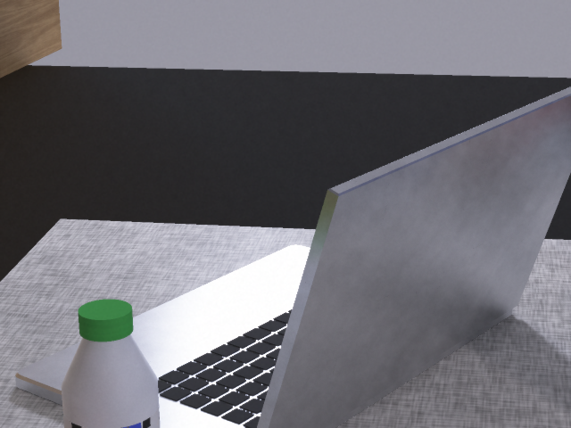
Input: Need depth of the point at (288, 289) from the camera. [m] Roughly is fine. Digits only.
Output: 1.16
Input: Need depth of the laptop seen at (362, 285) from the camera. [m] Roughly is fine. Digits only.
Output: 0.86
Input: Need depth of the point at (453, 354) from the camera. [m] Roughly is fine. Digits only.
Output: 1.06
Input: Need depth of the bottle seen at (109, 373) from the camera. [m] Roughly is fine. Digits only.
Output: 0.76
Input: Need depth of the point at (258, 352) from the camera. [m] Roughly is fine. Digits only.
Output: 1.03
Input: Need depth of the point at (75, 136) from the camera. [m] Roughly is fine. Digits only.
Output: 4.52
